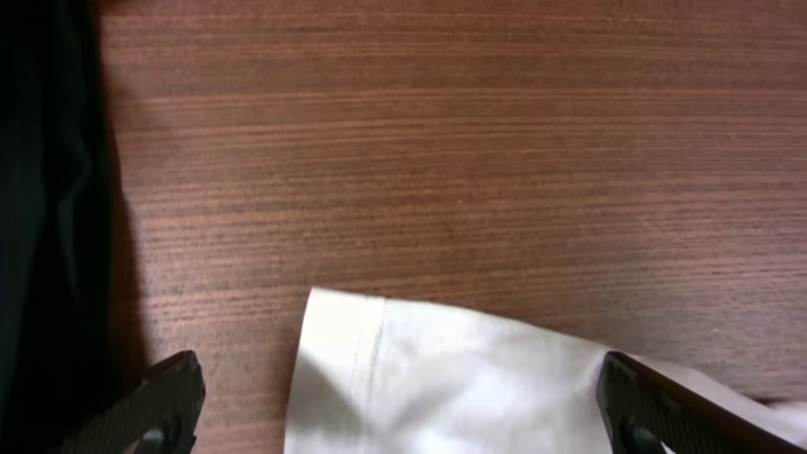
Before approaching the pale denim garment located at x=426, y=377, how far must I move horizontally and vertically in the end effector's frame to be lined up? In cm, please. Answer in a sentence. The gripper should go 0.8 cm to the right and 3.1 cm down.
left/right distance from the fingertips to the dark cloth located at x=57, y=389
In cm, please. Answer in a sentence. The lateral offset of the dark cloth located at x=57, y=389 from the gripper fingertips is 9.3 cm to the left.
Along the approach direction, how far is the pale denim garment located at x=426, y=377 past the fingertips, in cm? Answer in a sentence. The pale denim garment located at x=426, y=377 lies ahead of the gripper tips, along the gripper axis, by 2.8 cm.
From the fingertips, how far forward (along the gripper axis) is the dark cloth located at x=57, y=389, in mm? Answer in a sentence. Counting only the direction the gripper points, the dark cloth located at x=57, y=389 is ahead of the jaw tips by 8 mm.
